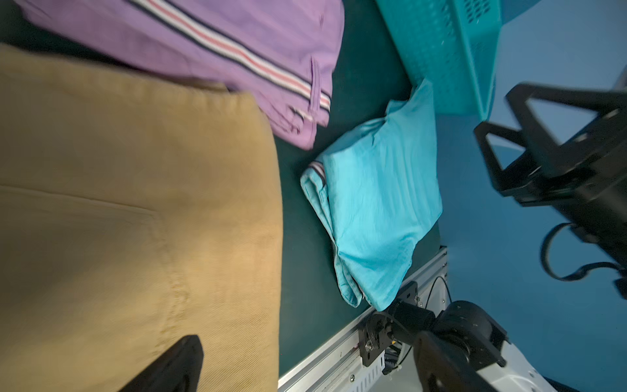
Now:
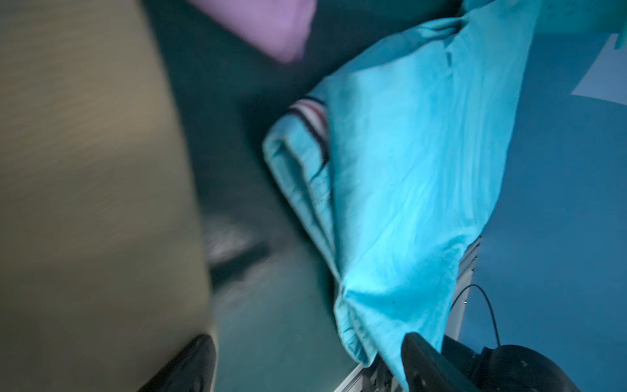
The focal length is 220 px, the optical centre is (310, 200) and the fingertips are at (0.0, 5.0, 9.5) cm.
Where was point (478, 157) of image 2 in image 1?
[412, 180]
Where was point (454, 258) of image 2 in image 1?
[408, 245]
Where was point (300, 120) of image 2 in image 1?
[313, 169]
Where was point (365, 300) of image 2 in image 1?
[350, 257]
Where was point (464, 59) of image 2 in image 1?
[385, 137]
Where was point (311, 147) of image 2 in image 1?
[318, 179]
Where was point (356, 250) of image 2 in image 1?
[340, 225]
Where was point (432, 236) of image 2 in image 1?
[390, 230]
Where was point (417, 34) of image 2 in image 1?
[361, 129]
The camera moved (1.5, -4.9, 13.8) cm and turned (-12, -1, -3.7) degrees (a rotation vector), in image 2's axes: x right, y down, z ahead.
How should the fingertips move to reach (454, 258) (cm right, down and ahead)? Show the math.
In image 1: (408, 245)
Lens distortion: small
Corrected for the turn = (408, 245) rotated by (12, 1, 3.7) degrees = (409, 205)
Shift in y = 205 − 258 = -53 px
Pixels from centre = 205 − 200 = 5 px
Depth = (focal length × move down − pixels from centre × move ahead) ÷ shift = (220 × (-4.9) − 5 × 13.8) ÷ (-53) = (-1078 − 69) ÷ (-53) = -1147 ÷ (-53) = 21.6 cm
Right of the camera ≈ 14.2 cm
Down from the camera ≈ 5.4 cm
From the fingertips = (right, down, depth) − fingertips = (14.2, 5.4, 21.6) − (0.0, 5.0, 9.5) = (14.2, 0.4, 12.1) cm
Between the fingers? no
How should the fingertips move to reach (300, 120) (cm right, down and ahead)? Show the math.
In image 1: (313, 169)
Lens distortion: small
Corrected for the turn = (313, 169) rotated by (12, 1, 3.7) degrees = (321, 120)
Shift in x = 321 − 300 = 21 px
Pixels from centre = 321 − 310 = 11 px
Depth = (focal length × move right − pixels from centre × move ahead) ÷ shift = (220 × 1.5 − 11 × 13.8) ÷ 21 = (330 − 151.8) ÷ 21 = 178.2 ÷ 21 = 8.5 cm
Right of the camera ≈ -0.4 cm
Down from the camera ≈ -2.9 cm
From the fingertips = (right, down, depth) − fingertips = (-0.4, -2.9, 8.5) − (0.0, 5.0, 9.5) = (-0.4, -7.9, -1.0) cm
Between the fingers? no
